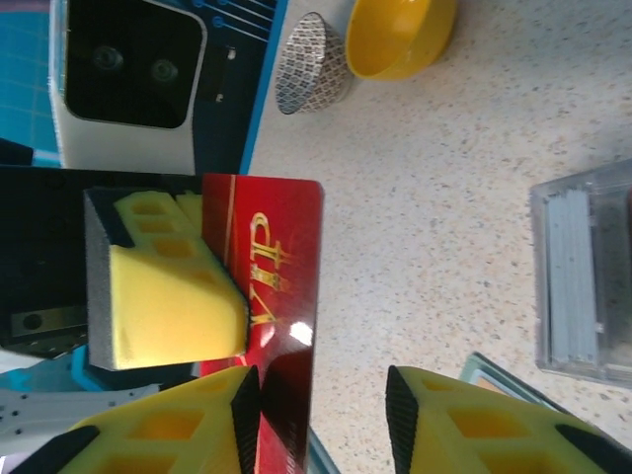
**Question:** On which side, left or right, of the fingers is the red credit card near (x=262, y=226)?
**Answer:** left

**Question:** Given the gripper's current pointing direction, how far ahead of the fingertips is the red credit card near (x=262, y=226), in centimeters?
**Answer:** 1.5 cm

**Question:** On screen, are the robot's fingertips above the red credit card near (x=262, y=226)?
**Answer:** no

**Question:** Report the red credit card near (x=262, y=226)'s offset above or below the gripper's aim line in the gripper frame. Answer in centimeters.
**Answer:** up: 3.5 cm

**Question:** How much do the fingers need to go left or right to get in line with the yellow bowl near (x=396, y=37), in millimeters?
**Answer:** right: 73 mm

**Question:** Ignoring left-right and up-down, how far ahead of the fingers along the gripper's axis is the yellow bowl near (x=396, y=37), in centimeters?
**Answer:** 34.9 cm

